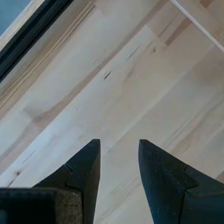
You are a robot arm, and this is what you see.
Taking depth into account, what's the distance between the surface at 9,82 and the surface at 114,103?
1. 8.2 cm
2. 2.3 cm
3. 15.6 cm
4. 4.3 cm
3. 15.6 cm

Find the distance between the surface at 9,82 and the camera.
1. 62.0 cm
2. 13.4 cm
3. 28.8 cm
3. 28.8 cm

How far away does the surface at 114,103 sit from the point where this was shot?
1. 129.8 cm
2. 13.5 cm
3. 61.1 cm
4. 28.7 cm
4. 28.7 cm

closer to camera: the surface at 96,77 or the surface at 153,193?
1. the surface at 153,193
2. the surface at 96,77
1. the surface at 153,193

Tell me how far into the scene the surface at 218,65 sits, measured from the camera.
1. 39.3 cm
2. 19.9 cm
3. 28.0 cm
3. 28.0 cm

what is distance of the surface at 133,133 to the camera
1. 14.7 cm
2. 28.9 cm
2. 28.9 cm

